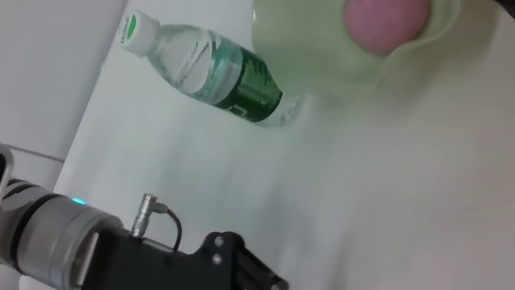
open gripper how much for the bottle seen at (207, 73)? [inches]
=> 2.2 in
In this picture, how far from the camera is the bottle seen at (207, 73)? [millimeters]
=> 453 mm
